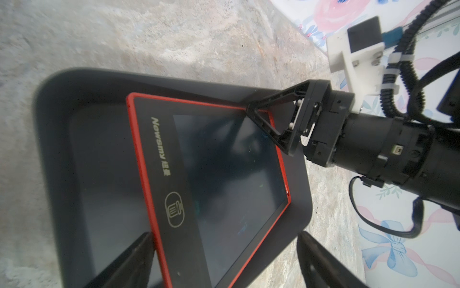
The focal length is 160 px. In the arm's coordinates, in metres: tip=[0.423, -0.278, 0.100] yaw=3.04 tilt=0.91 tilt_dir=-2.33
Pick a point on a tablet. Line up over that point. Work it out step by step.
Tablet: at (214, 181)
Going straight down, the gripper lands at: (199, 226)
Gap right in the image ≈ 0.027 m
Gap up in the image ≈ 0.031 m
Image right, in the arm's axes = (cos(yaw), sin(yaw)) = (cos(3.04), sin(3.04)) = (-0.995, 0.101)
Image up, in the arm's axes = (-sin(yaw), cos(yaw)) = (-0.101, -0.995)
Move = gap right × image right + gap up × image up = 0.027 × (-0.995, 0.101) + 0.031 × (-0.101, -0.995) = (-0.030, -0.028) m
Goal = tip + move = (0.423, -0.278) + (-0.030, -0.028) = (0.393, -0.306) m
Distance to move = √((-0.030)² + (-0.028)²) = 0.041 m
Lined up to begin with (within 0.02 m)? 0.041 ≥ 0.02, so no
